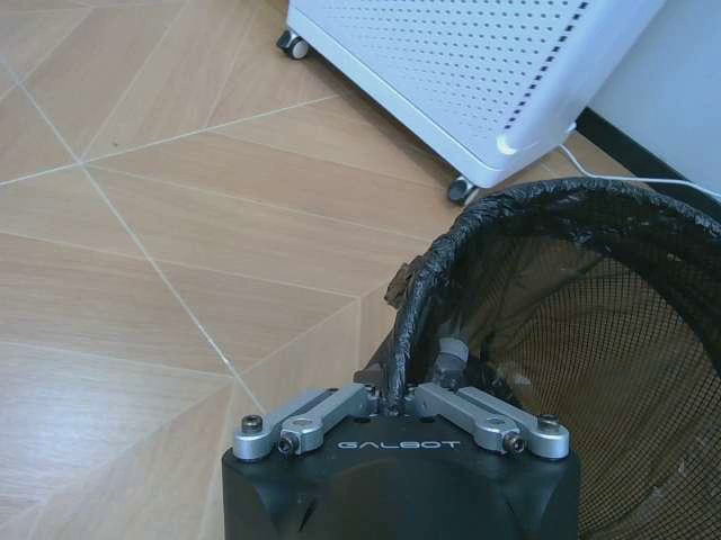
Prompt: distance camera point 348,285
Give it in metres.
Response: Approx. 0.632 m

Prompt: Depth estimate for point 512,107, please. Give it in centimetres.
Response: Approx. 65.5 cm

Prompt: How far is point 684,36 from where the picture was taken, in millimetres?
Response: Approx. 893 mm

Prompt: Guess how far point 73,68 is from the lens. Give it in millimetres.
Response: Approx. 733 mm

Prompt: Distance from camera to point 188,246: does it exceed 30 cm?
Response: Yes

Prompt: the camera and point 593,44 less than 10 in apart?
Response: No

